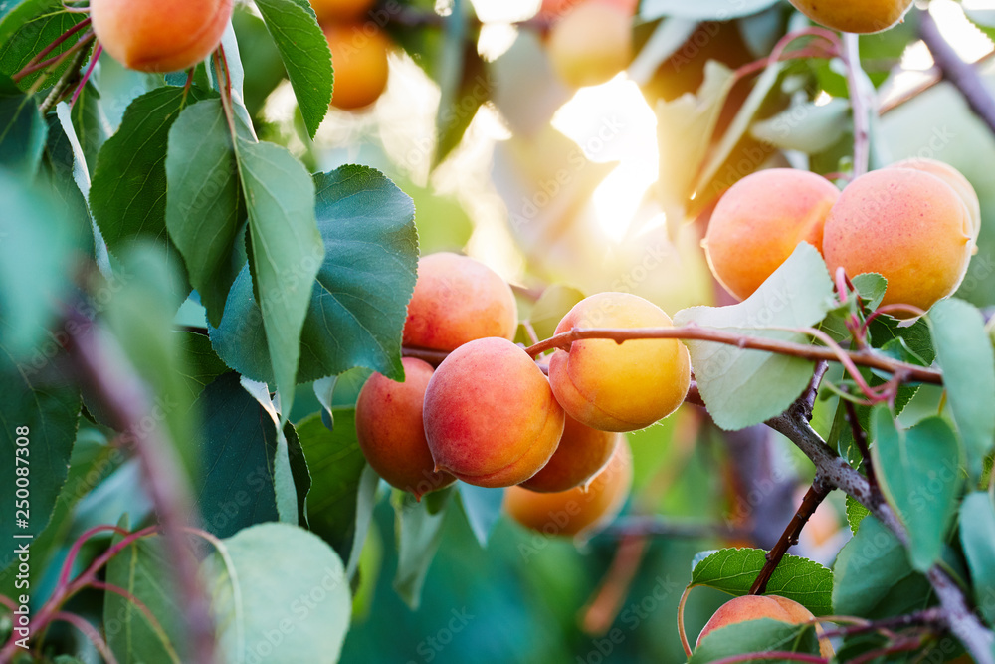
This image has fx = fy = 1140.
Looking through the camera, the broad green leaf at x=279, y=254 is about 34.2 centimetres away.
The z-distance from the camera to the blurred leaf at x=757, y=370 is 34.3 centimetres.
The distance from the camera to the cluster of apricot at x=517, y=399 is 38.0 centimetres.
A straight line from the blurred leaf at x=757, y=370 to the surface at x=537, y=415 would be 7.9 centimetres long.
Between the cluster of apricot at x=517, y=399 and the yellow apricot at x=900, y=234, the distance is 14.5 centimetres.
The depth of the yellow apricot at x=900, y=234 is 39.5 centimetres.
